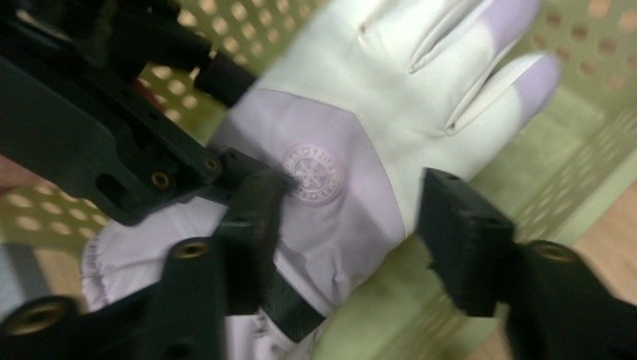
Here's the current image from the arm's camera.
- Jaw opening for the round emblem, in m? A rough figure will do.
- 0.02 meters or so.
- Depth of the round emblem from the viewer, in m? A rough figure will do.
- About 0.13 meters from the camera.
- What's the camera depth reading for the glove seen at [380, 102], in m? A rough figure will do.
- Estimated at 0.13 meters.
